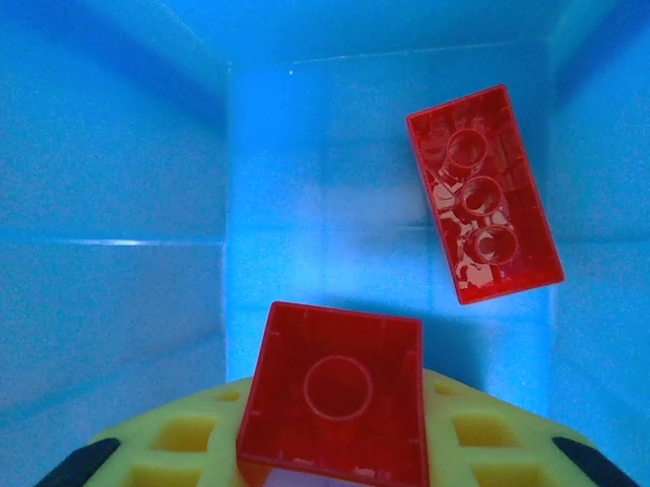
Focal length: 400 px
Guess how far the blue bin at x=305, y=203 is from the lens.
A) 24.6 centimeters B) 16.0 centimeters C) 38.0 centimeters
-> B) 16.0 centimeters
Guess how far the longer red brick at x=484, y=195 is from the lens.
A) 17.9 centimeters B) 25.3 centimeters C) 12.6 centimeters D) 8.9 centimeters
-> C) 12.6 centimeters
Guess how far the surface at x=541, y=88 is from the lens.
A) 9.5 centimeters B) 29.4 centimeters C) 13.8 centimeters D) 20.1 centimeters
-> C) 13.8 centimeters
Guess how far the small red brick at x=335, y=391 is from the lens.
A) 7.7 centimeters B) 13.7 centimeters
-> A) 7.7 centimeters
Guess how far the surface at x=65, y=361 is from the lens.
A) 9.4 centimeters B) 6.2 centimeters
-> A) 9.4 centimeters
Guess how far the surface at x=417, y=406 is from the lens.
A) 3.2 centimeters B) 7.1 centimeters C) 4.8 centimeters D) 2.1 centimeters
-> B) 7.1 centimeters
